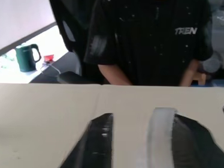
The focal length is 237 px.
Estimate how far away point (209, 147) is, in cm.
7.2
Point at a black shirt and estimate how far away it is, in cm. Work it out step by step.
Location: (150, 18)
Opposite edges: (90, 27), (211, 27)
Span in pixels = 211 − 90 = 121 px
Real span ≈ 45.3 cm
Distance = focal length × real span / span in pixels = 237 × 45.3 / 121 = 88.7 cm
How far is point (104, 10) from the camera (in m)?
0.841
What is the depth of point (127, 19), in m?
0.839
